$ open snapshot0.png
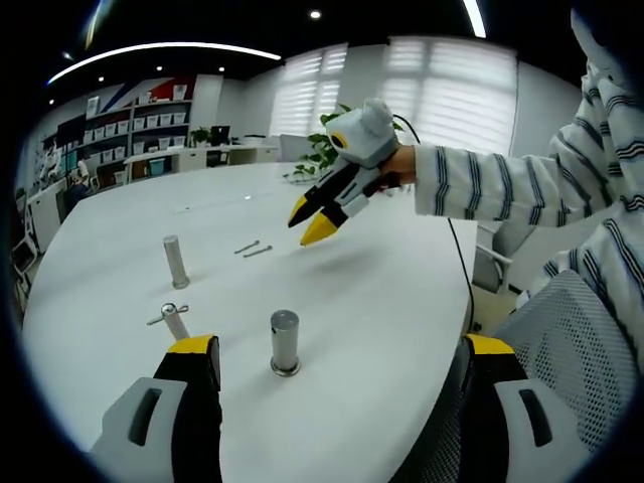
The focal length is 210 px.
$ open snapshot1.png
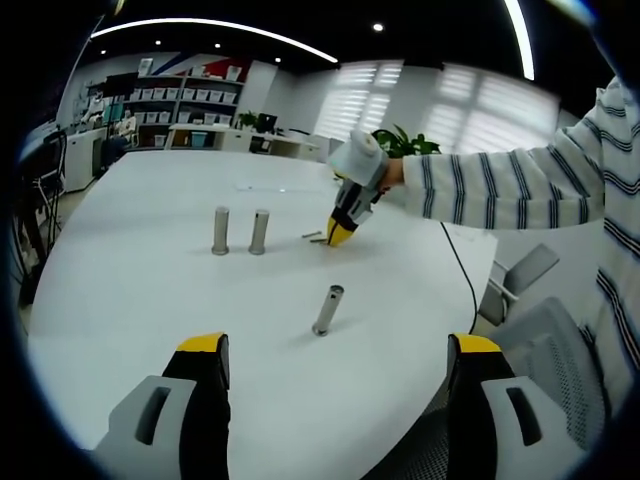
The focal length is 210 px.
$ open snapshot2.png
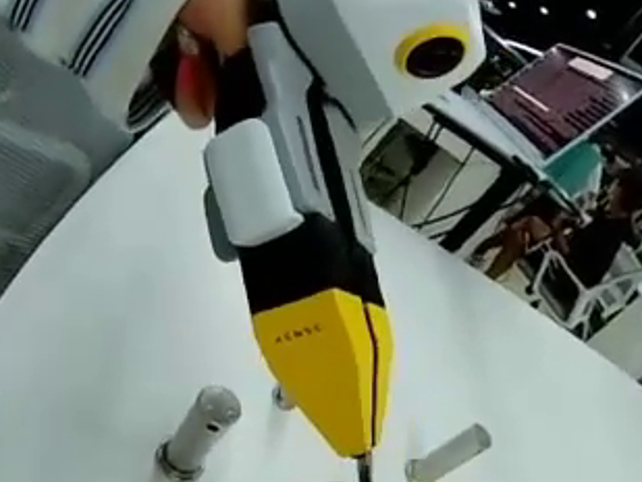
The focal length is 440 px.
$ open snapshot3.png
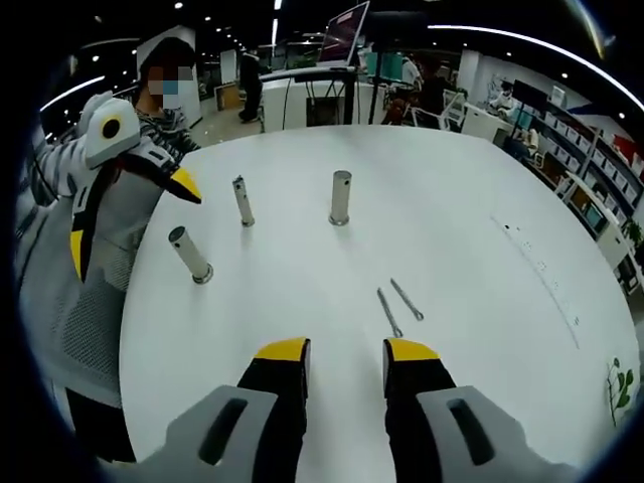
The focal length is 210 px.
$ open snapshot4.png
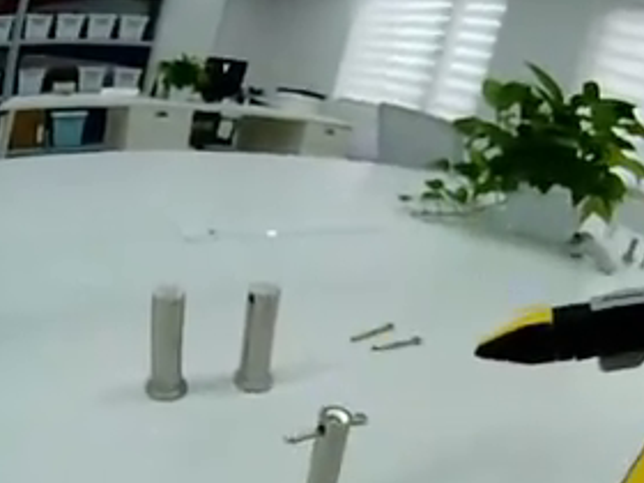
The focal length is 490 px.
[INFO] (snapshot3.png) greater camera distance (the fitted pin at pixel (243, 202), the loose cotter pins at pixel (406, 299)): the fitted pin
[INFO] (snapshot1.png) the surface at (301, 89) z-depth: 427 cm
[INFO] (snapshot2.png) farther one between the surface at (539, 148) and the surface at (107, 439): the surface at (539, 148)
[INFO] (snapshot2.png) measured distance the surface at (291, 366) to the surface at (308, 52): 10 cm
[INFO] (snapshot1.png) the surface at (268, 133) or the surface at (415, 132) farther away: the surface at (268, 133)
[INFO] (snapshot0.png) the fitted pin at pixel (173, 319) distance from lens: 12 cm
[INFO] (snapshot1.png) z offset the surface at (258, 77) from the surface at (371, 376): 352 cm
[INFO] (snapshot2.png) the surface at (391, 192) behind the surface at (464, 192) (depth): 51 cm
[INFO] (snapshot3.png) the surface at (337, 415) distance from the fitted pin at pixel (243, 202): 23 cm
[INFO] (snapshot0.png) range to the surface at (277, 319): 13 cm
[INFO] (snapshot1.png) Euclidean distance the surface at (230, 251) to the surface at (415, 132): 293 cm
